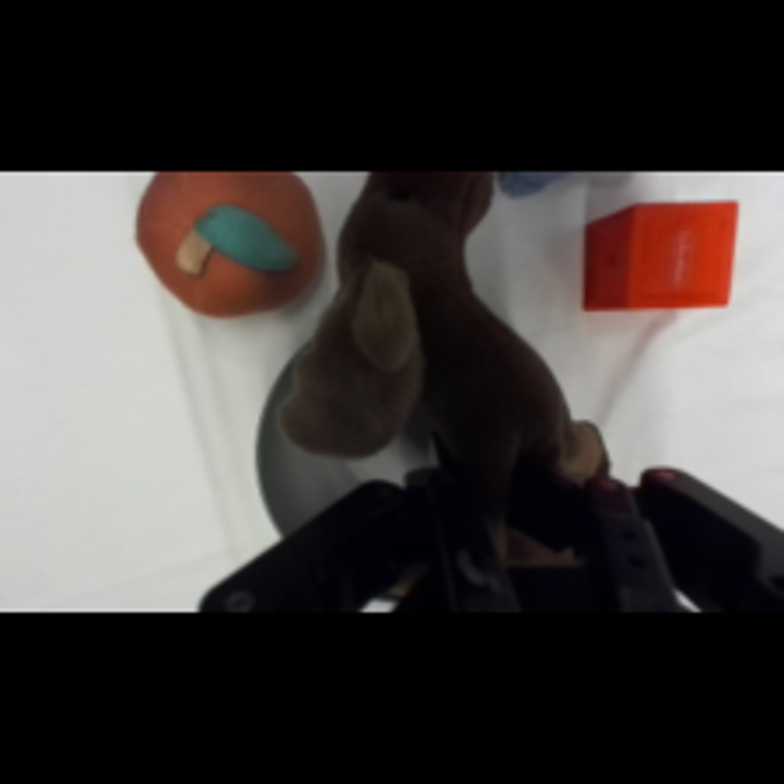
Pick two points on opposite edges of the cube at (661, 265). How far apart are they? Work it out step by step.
Real span ≈ 5.2 cm
Opposite edges: (661, 204), (661, 306)
Span in the image = 306 - 204 = 102 px
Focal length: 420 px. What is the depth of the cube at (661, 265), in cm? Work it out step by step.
Distance from the camera = focal length × real span / span in the image = 420 × 5.2 / 102 = 21.4 cm
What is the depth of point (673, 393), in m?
0.29
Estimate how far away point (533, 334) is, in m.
0.28
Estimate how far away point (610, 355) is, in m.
0.28
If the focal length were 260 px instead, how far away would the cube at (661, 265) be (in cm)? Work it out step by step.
Distance from the camera = focal length × real span / span in the image = 260 × 5.2 / 102 = 13.3 cm
